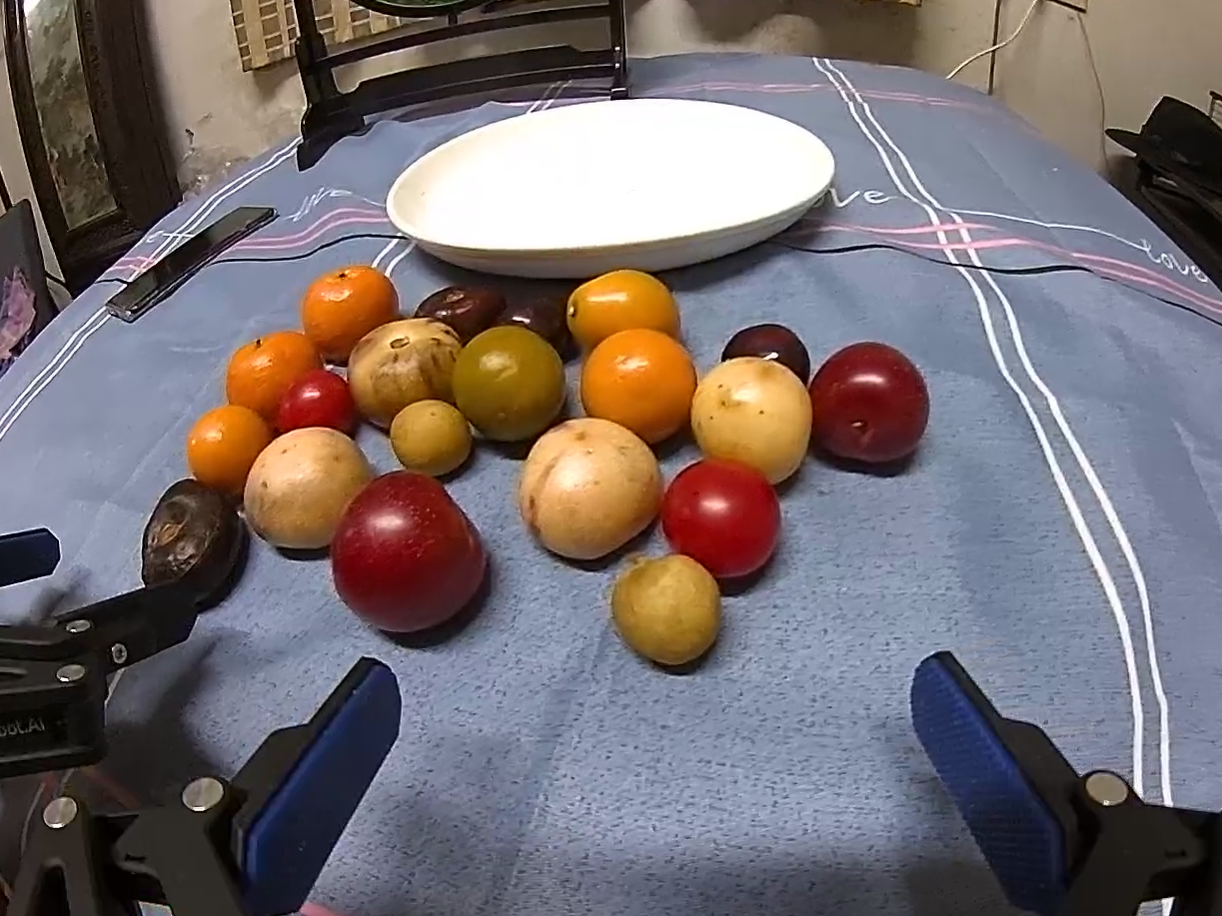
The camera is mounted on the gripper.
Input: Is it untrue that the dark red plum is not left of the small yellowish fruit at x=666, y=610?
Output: no
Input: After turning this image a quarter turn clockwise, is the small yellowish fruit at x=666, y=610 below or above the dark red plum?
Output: above
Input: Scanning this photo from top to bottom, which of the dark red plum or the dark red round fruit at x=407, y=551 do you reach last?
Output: the dark red round fruit
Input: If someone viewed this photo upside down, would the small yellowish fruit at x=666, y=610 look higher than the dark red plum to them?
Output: yes
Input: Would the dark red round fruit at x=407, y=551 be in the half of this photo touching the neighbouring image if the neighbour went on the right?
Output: no
